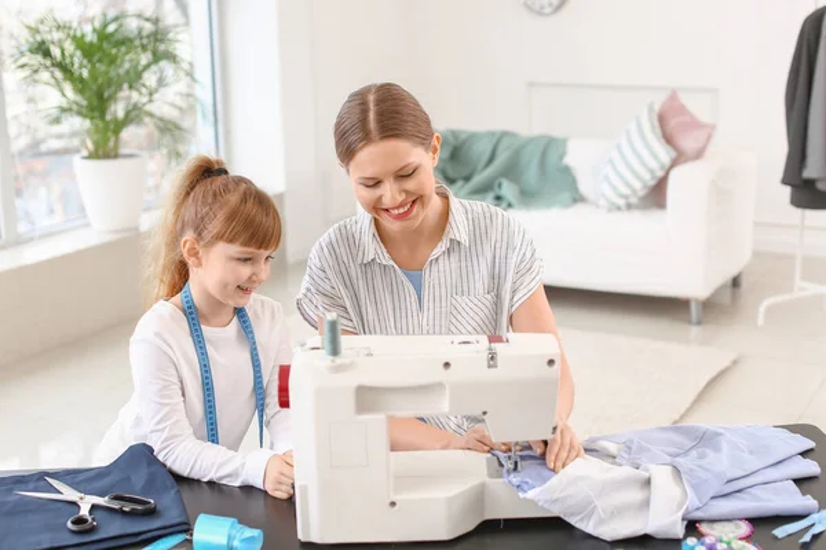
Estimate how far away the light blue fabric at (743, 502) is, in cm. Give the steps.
Edges: (684, 516), (819, 509)
Actual span parallel to the image plane ≈ 20.2 cm
Span in pixels = √((819 − 684)² + (516 − 509)²) = 135 px
Focal length ≈ 1160 px
Depth = focal length × actual span ÷ span in pixels = 1160 × 20.2 ÷ 135 = 173.6 cm
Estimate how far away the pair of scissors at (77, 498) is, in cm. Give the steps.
Edges: (16, 491), (155, 507)
Actual span parallel to the image plane ≈ 21.3 cm
Span in pixels = √((155 − 16)² + (507 − 491)²) = 140 px
Depth = focal length × actual span ÷ span in pixels = 1160 × 21.3 ÷ 140 = 176.5 cm
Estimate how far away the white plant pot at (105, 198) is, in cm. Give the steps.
Edges: (109, 158), (109, 232)
Actual span parallel to the image plane ≈ 31.0 cm
Span in pixels = 232 − 158 = 74 px
Depth = focal length × actual span ÷ span in pixels = 1160 × 31.0 ÷ 74 = 485.9 cm
